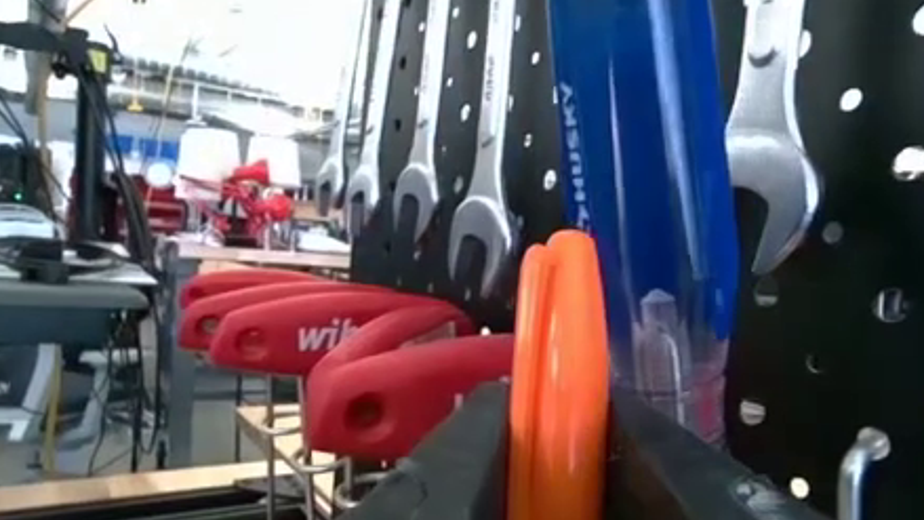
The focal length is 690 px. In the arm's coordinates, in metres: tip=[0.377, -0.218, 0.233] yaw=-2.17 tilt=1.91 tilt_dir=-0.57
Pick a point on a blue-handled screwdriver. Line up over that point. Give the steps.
Blue-handled screwdriver: at (649, 152)
Where the gripper would land: (556, 417)
Gap right in the picture ≈ 0.011 m
Gap up in the picture ≈ -0.001 m
Picture right, in the arm's axes = (cos(yaw), sin(yaw)) = (cos(-2.17), sin(-2.17)) = (-0.564, -0.826)
Picture up, in the arm's axes = (-sin(yaw), cos(yaw)) = (0.826, -0.564)
Move = gap right · picture right + gap up · picture up = 0.011 · (-0.564, -0.826) + (-0.001) · (0.826, -0.564) = (-0.007, -0.009) m
Goal = tip + move = (0.377, -0.218) + (-0.007, -0.009) = (0.370, -0.227) m
Length of the move = √((-0.007)² + (-0.009)²) = 0.011 m
Already lined up (within 0.02 m)? 0.011 < 0.02, so yes
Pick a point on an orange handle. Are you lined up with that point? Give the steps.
Orange handle: at (558, 447)
Where the gripper would land: (556, 417)
Gap right in the picture ≈ -0.002 m
Gap up in the picture ≈ -0.021 m
Picture right, in the arm's axes = (cos(yaw), sin(yaw)) = (cos(-2.17), sin(-2.17)) = (-0.564, -0.826)
Picture up, in the arm's axes = (-sin(yaw), cos(yaw)) = (0.826, -0.564)
Move = gap right · picture right + gap up · picture up = -0.002 · (-0.564, -0.826) + (-0.021) · (0.826, -0.564) = (-0.016, 0.013) m
Goal = tip + move = (0.377, -0.218) + (-0.016, 0.013) = (0.361, -0.205) m
Length of the move = √((-0.016)² + 0.013²) = 0.021 m
Lined up (within 0.02 m)? 0.021 ≥ 0.02, so no
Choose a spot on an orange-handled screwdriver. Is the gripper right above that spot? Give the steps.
Orange-handled screwdriver: at (558, 363)
Where the gripper would land: (556, 417)
Gap right in the picture ≈ -0.002 m
Gap up in the picture ≈ -0.018 m, ignoring height (the point only appears above the landing spot because of the viewpoint)
Picture right, in the arm's axes = (cos(yaw), sin(yaw)) = (cos(-2.17), sin(-2.17)) = (-0.564, -0.826)
Picture up, in the arm's axes = (-sin(yaw), cos(yaw)) = (0.826, -0.564)
Move = gap right · picture right + gap up · picture up = -0.002 · (-0.564, -0.826) + (-0.018) · (0.826, -0.564) = (-0.014, 0.012) m
Goal = tip + move = (0.377, -0.218) + (-0.014, 0.012) = (0.363, -0.206) m
Length of the move = √((-0.014)² + 0.012²) = 0.018 m
Lined up (within 0.02 m)? 0.018 < 0.02, so yes
